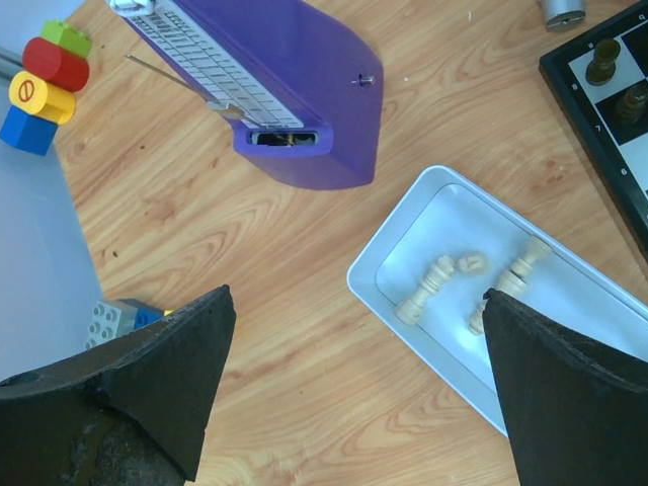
1. How far away from the viewer does the tray at (593, 325) sit?
[A] 12.4 cm
[B] 26.3 cm
[B]
2. Looking at this photo, what's the depth of the purple metronome at (290, 90)?
[A] 12.3 cm
[B] 25.0 cm
[C] 6.1 cm
[D] 50.8 cm
[B]
3. Quick sanity check: pixel (604, 172) more than 12 cm out from the camera?
[A] No
[B] Yes
[B]
4. Roughly how far is the purple metronome at (290, 90) from pixel (611, 232) in the actual scene?
[A] 21.9 cm
[B] 12.2 cm
[C] 39.3 cm
[A]
